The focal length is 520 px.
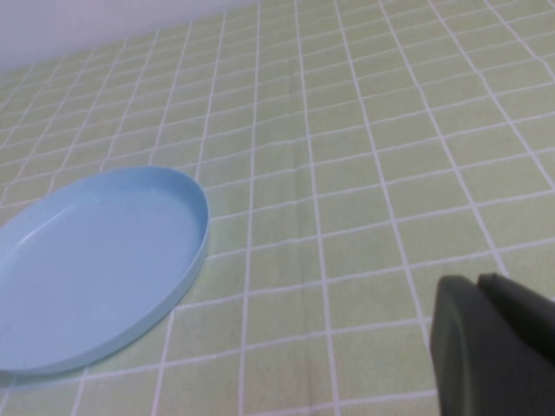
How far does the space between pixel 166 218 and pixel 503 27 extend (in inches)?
13.87

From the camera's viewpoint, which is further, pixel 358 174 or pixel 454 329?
pixel 358 174

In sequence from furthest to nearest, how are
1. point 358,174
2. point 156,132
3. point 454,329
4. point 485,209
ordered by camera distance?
point 156,132 → point 358,174 → point 485,209 → point 454,329

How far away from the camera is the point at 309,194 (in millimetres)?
378

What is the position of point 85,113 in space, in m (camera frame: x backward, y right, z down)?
(-0.607, -0.218, -0.121)

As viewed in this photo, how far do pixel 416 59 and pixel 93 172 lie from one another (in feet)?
1.04

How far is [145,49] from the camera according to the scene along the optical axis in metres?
0.71

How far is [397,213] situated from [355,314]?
0.271 ft

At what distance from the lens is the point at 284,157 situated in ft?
1.38

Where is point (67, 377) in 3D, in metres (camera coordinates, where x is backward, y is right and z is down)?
(-0.310, -0.122, 0.093)

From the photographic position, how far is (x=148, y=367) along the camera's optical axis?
0.30 meters

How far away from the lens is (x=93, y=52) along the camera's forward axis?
765mm

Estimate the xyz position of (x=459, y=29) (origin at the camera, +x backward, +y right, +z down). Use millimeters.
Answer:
(-504, 174, -180)

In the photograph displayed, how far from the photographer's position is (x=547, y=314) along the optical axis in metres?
0.10

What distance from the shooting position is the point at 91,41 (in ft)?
2.60

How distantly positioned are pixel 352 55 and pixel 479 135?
0.19 meters

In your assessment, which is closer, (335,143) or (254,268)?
(254,268)

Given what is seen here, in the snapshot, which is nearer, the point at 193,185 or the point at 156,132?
the point at 193,185

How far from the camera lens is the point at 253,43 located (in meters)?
0.62

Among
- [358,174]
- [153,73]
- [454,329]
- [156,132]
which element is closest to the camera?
[454,329]

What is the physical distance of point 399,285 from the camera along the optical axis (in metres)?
0.30

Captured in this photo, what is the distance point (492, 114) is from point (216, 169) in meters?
0.22
